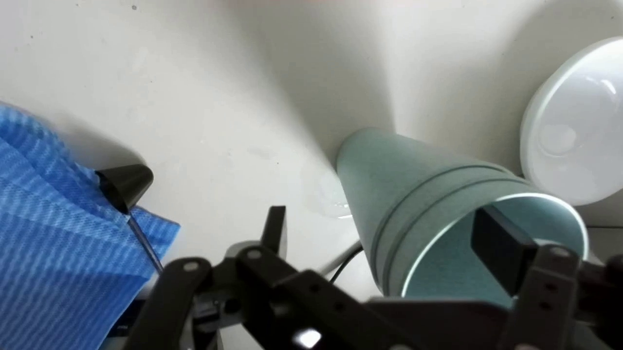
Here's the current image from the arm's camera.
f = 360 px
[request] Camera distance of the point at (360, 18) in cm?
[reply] 25.0
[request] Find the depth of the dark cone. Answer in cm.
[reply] 24.2
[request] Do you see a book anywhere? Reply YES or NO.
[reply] NO
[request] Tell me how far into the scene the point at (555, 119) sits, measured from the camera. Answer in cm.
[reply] 29.8
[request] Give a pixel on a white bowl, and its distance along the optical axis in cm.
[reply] (579, 136), 31.0 centimeters
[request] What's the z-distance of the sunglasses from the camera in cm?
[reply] no sunglasses in this image
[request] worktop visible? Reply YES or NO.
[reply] YES
